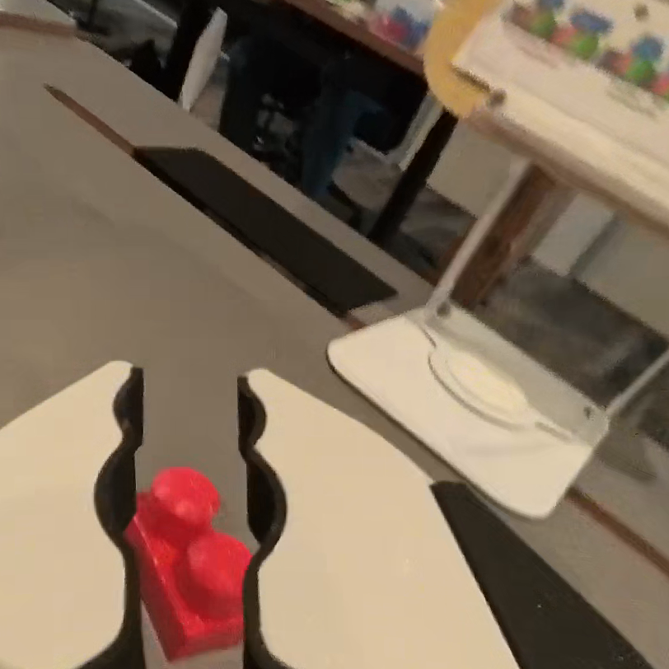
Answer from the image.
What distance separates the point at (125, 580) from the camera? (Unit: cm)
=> 7.1 centimetres
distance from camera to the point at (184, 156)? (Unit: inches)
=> 25.2 inches
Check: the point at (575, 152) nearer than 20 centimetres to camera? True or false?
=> false
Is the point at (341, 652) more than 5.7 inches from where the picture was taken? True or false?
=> false
